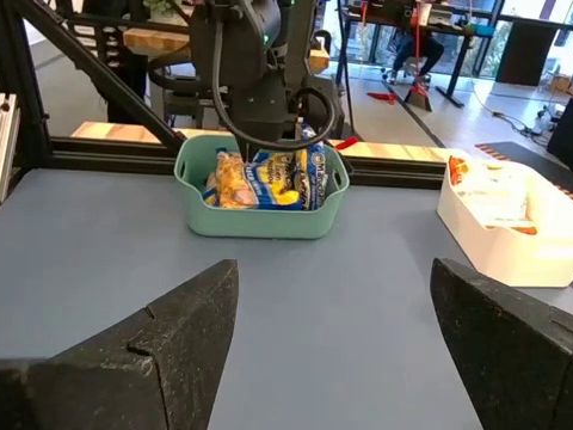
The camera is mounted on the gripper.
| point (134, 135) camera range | 68cm |
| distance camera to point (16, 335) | 34cm |
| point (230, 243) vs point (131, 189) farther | point (131, 189) |
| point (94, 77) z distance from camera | 51cm |
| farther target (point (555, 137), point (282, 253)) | point (555, 137) |
